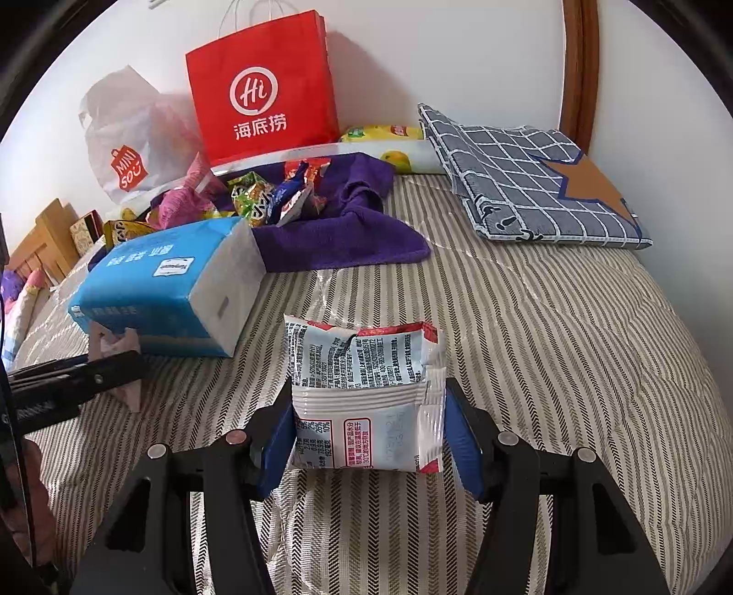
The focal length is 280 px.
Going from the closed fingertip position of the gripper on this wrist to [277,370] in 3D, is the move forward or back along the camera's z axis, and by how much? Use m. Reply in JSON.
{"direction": "forward", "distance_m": 0.020}

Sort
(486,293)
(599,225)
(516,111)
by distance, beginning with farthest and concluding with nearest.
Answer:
1. (516,111)
2. (599,225)
3. (486,293)

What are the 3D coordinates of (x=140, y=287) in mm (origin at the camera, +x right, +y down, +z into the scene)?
(-132, -13, 120)

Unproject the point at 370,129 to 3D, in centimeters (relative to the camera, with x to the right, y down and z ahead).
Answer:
(-0.4, -29.8, 39.5)

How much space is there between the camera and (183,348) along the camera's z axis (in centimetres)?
14.6

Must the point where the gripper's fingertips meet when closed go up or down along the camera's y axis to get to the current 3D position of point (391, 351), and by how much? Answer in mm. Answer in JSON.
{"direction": "up", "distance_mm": 22}

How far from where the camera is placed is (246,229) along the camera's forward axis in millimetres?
175

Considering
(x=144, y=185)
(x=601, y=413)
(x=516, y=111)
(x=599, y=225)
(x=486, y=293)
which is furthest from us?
(x=516, y=111)

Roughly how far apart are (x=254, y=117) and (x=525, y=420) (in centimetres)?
49.0

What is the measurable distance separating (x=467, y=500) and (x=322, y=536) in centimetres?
6.2

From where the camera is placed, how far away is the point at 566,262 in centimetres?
20.6

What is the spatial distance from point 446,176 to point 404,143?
0.246ft

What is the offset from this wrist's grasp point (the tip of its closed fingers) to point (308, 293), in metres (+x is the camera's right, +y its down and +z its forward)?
(-0.046, -0.049, 0.064)

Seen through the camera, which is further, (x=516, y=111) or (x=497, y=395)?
(x=516, y=111)

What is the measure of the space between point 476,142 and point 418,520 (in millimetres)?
427

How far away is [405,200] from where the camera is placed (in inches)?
11.76

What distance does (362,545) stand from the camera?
0.09m

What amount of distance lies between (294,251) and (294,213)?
0.03 metres

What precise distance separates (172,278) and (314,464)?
0.385 feet

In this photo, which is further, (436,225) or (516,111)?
(516,111)

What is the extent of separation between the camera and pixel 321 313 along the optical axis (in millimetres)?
178

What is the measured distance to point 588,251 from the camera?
21.8 centimetres

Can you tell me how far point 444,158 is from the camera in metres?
0.32

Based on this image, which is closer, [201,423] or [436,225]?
[201,423]

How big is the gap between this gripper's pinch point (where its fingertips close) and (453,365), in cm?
4.7

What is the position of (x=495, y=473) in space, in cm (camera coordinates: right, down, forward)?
(3.4, 4.5, 6.3)

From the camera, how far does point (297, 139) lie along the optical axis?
36.4 cm
